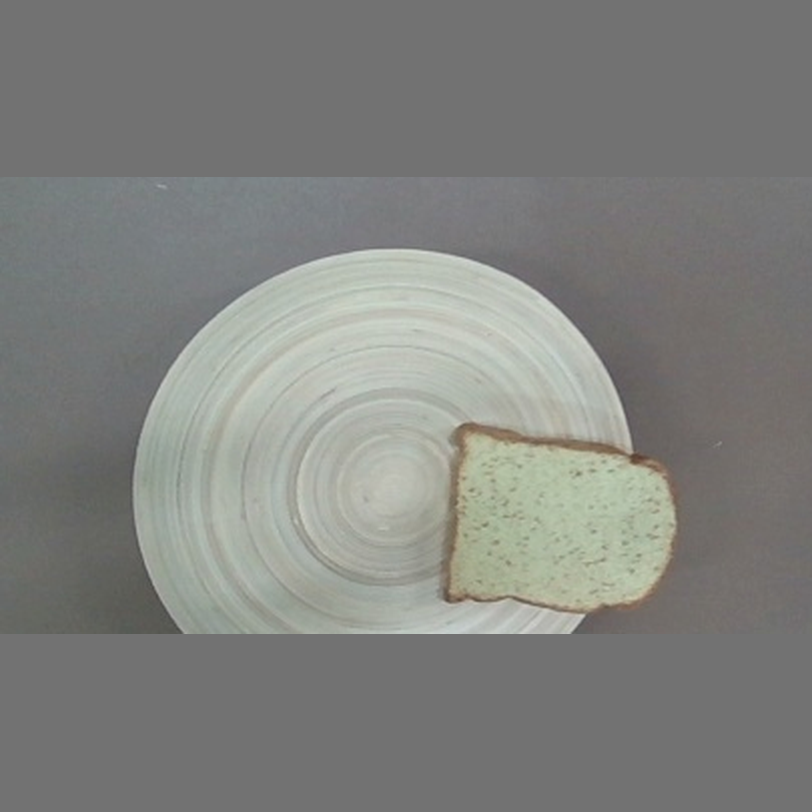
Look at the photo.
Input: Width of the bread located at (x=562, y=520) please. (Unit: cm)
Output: 13.9
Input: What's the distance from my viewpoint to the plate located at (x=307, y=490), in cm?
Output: 48.3
